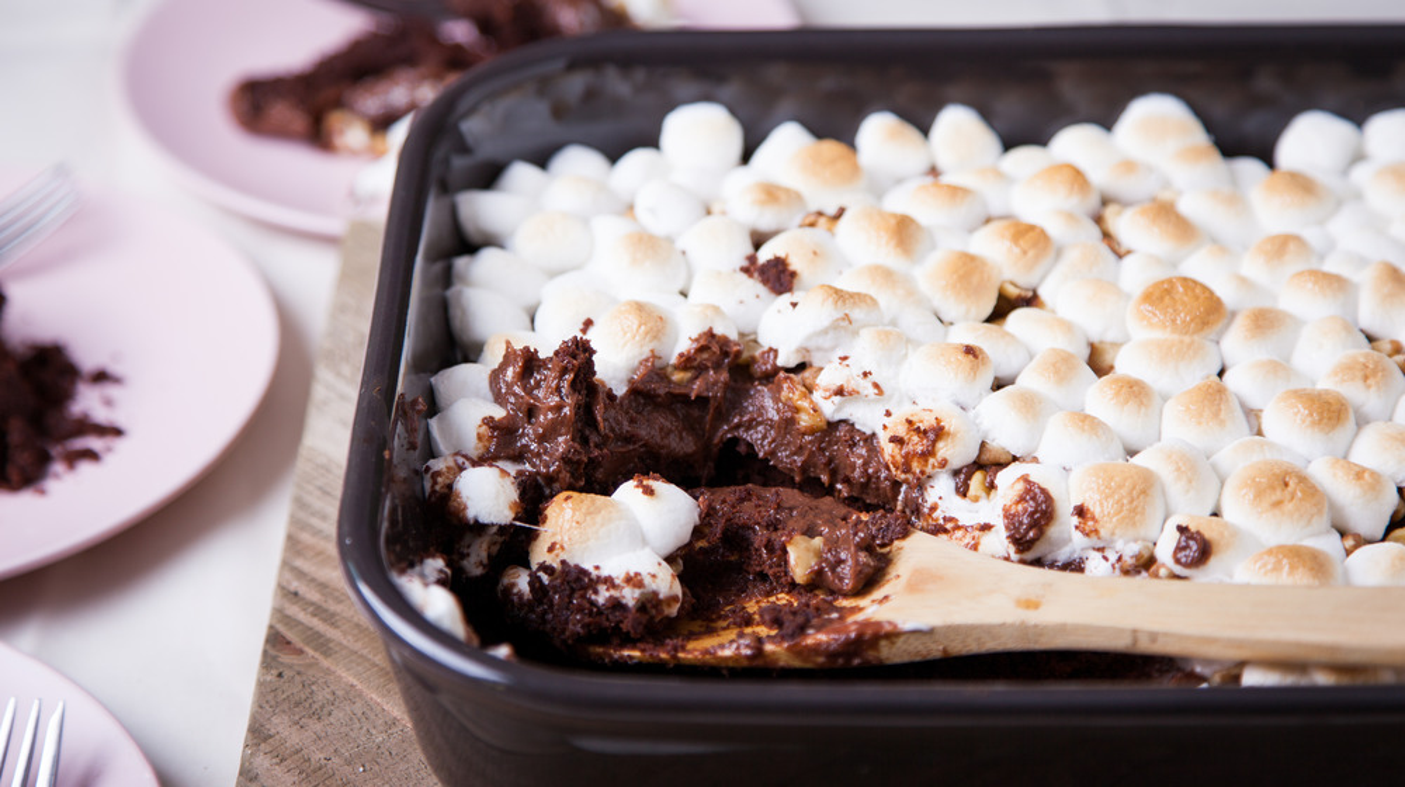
### Could you tell me how long the mini marshmallow at pixel (815, 323) is in the real world?
Approx. 19 mm.

